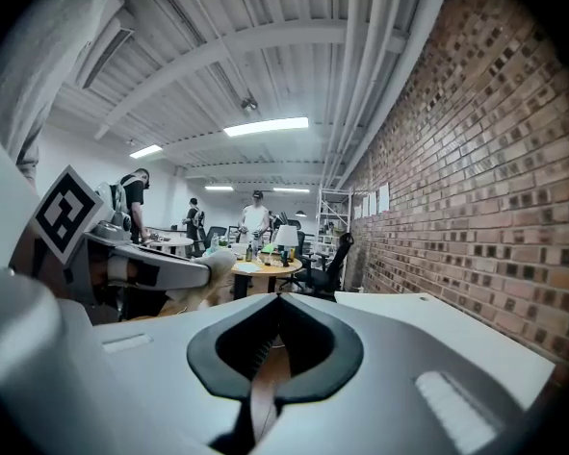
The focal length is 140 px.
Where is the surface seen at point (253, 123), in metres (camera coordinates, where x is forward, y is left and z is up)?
(1.574, 0.387, 1.328)

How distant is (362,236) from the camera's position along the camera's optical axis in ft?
6.438

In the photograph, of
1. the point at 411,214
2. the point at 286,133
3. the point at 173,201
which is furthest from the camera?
the point at 173,201

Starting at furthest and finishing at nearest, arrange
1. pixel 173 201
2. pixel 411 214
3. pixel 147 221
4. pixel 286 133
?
pixel 173 201, pixel 147 221, pixel 286 133, pixel 411 214

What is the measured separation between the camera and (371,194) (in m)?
1.730

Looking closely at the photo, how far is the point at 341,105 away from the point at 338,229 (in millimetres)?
2075

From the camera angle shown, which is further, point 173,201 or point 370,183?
point 173,201

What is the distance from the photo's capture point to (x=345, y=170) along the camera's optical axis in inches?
131.11

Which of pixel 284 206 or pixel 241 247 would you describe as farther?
pixel 284 206

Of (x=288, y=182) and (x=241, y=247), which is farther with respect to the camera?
(x=288, y=182)

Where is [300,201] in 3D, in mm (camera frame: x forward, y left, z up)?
(4372, -505, 798)

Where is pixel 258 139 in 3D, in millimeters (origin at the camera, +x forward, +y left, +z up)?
(2541, 504, 1746)

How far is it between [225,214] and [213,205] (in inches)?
21.17

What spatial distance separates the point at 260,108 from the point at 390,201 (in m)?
2.311

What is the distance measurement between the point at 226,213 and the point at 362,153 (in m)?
3.844

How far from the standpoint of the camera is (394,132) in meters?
1.063

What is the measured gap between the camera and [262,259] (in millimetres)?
1251

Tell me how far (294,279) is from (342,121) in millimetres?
2805

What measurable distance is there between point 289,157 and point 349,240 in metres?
2.715

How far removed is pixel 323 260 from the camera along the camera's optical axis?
7.493ft

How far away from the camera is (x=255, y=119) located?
221.8cm

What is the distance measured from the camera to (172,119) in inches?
78.35

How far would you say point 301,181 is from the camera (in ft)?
13.798
